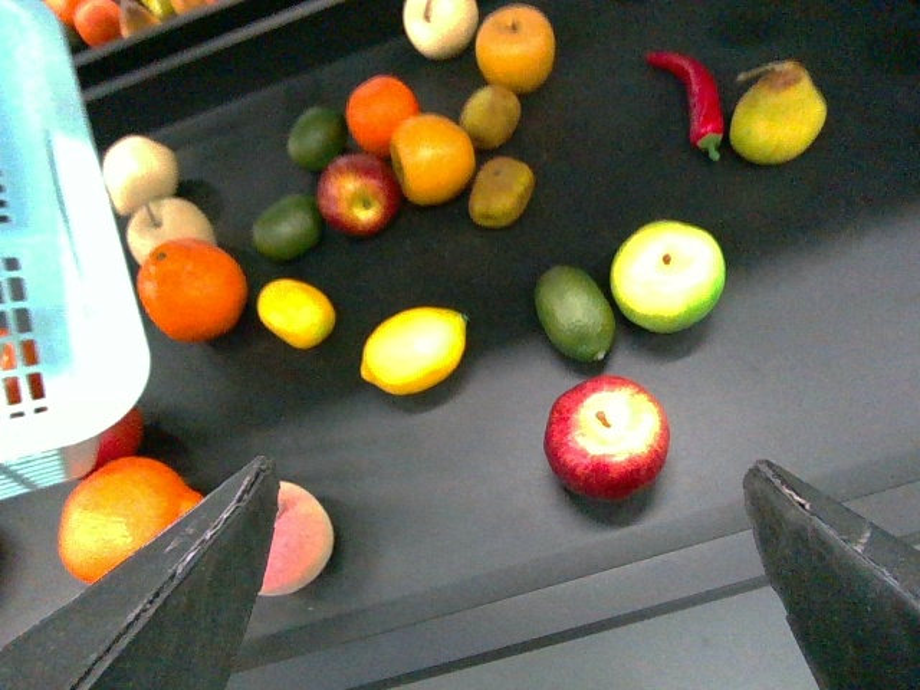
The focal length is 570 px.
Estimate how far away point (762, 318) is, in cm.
45.2
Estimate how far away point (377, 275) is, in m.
0.568
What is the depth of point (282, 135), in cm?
72.8
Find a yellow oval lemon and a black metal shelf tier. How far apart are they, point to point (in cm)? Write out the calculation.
Yellow oval lemon: at (416, 351), depth ≈ 44.9 cm
Black metal shelf tier: at (818, 345), depth ≈ 43.2 cm
Difference across the image ≈ 30.7 cm
Depth difference = 44.9 - 43.2 = 1.7 cm
Straight-line distance = sqrt(difference across the image^2 + depth difference^2) = sqrt(30.7^2 + 1.7^2) = 30.7 cm
